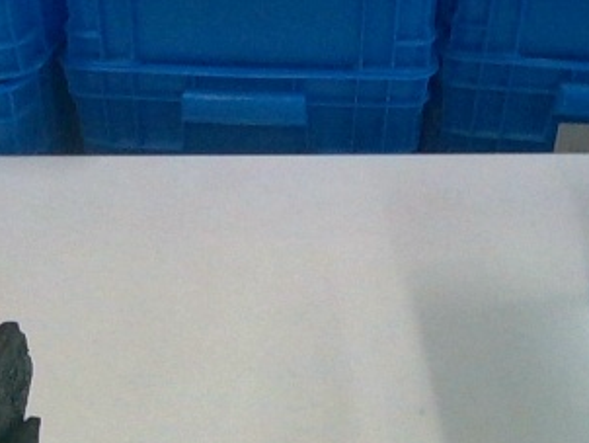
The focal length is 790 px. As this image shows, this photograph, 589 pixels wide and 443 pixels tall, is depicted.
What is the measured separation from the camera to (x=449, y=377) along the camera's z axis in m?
0.430

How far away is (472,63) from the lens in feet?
2.170

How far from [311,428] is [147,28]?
355mm

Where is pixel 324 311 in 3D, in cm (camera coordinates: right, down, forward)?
(1.8, 5.2, 47.4)

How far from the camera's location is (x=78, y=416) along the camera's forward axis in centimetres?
40.7

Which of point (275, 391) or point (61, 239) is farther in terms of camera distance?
point (61, 239)

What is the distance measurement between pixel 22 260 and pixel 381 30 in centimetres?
31.7

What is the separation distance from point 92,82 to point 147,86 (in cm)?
4.6

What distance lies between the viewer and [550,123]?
2.266 ft

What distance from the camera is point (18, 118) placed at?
61.2cm

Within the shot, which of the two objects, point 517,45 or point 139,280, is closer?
point 139,280

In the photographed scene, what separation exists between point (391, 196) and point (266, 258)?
0.372 ft

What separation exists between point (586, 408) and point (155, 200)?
0.311 m

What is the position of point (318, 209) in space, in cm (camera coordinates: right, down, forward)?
(1.7, -0.9, 55.8)

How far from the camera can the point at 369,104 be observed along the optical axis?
647 millimetres

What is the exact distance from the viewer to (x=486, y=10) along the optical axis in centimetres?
63.9

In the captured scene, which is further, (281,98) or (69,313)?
(281,98)

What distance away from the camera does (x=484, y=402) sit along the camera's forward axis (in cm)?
41.6

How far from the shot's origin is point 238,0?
0.599 meters

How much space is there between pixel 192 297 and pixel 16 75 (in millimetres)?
244

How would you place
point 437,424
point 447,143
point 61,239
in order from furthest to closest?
point 447,143, point 61,239, point 437,424

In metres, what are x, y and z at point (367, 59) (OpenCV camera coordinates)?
(0.059, -0.131, 0.628)

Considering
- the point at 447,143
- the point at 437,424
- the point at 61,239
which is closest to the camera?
the point at 437,424
